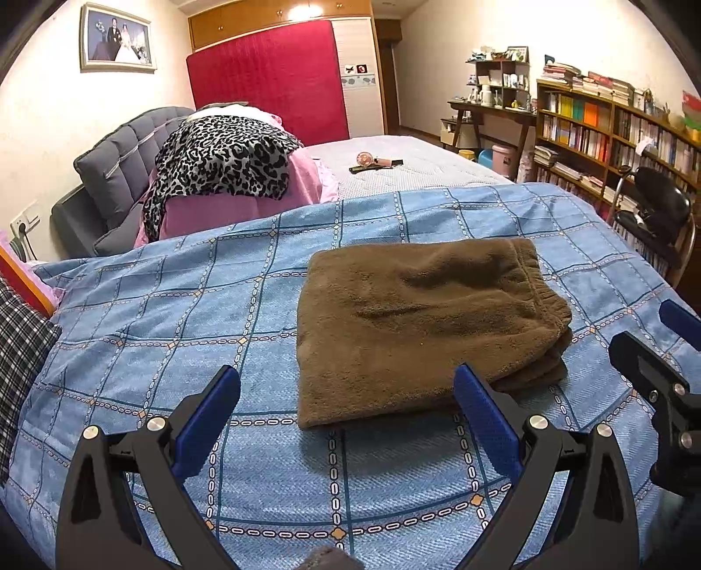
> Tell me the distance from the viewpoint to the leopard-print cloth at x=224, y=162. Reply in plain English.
From where the picture was taken, the leopard-print cloth at x=224, y=162 is about 786 millimeters away.
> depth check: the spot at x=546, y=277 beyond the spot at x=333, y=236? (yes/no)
no
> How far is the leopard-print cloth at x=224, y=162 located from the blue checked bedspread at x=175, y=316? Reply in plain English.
The distance from the leopard-print cloth at x=224, y=162 to the blue checked bedspread at x=175, y=316 is 631 millimeters.
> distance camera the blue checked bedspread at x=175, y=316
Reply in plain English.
Relative to the camera, the blue checked bedspread at x=175, y=316 sits at a depth of 396 millimeters.
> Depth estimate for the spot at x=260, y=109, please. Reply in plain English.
The distance between the camera and the spot at x=260, y=109 comes out to 2542 millimeters.
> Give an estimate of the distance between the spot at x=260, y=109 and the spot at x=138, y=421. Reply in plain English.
A straight line from the spot at x=260, y=109 to the spot at x=138, y=421 would be 3323 millimeters long.
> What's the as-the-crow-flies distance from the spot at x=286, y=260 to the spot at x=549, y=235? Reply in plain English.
The spot at x=286, y=260 and the spot at x=549, y=235 are 544 millimeters apart.
